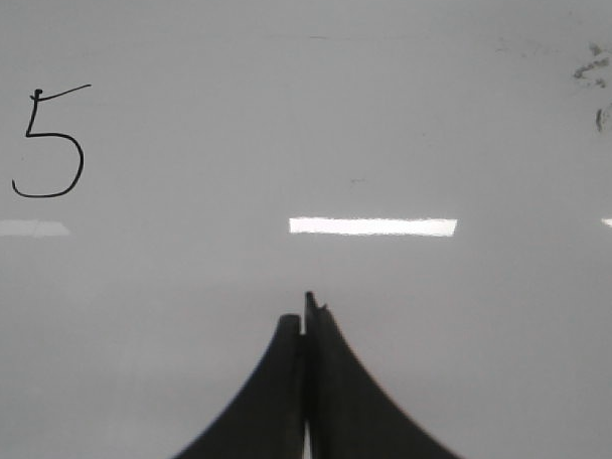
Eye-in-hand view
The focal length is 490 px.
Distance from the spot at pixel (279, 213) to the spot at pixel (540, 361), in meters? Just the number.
0.187
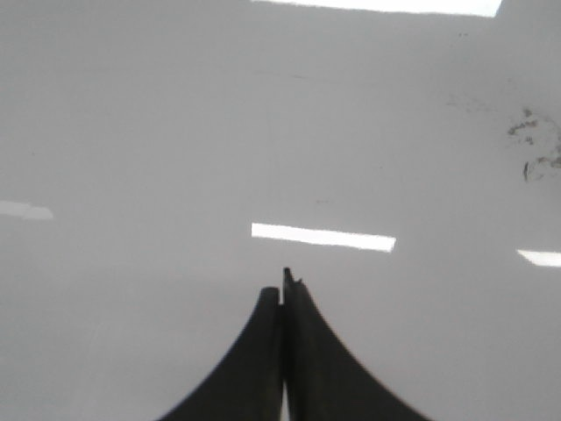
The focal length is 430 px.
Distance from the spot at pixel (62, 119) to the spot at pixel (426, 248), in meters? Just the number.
0.303
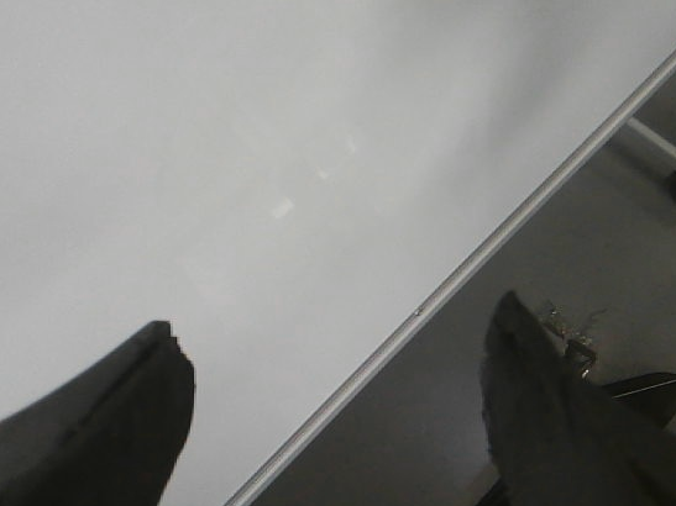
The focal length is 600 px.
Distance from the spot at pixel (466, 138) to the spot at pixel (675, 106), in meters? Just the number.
1.031
